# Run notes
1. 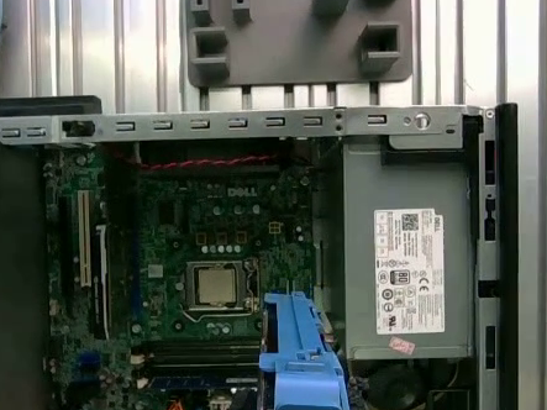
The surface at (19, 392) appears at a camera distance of 37.9 cm.
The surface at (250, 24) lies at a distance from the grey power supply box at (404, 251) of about 26.5 cm.
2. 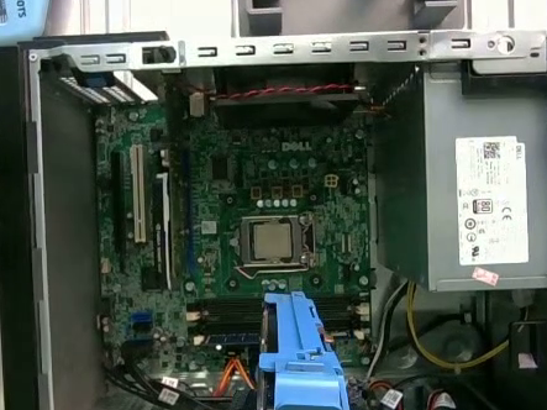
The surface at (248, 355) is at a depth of 42.4 cm.
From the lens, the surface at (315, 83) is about 30.1 cm away.
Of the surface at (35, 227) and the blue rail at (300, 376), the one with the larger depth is the surface at (35, 227).
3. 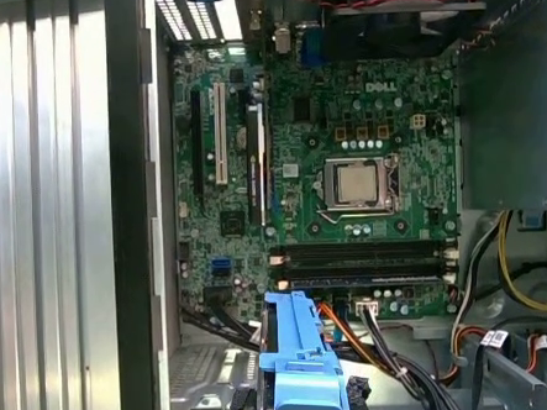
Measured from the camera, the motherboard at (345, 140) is 42.5 cm away.
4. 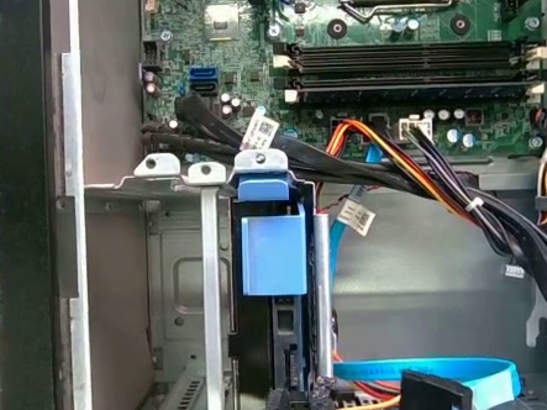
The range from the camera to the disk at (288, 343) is 16.5 cm.
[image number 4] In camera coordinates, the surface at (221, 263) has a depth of 16.7 cm.
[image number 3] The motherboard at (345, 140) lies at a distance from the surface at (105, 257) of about 24.0 cm.
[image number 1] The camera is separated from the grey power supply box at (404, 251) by 30.2 cm.
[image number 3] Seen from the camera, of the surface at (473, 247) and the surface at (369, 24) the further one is the surface at (473, 247).
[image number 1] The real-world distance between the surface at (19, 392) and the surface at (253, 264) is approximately 21.6 cm.
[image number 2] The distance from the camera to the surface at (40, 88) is 29.2 cm.
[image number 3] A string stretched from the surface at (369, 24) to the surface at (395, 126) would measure 13.8 cm.
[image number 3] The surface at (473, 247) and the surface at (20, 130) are 42.4 cm apart.
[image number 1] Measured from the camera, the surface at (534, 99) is 45.8 cm away.
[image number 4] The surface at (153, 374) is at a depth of 30.1 cm.
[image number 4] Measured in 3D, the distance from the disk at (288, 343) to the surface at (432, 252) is 18.1 cm.
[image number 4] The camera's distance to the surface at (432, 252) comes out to 31.6 cm.
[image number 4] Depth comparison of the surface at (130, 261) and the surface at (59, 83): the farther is the surface at (130, 261).
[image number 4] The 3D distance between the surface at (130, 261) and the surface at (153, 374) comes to 7.9 cm.
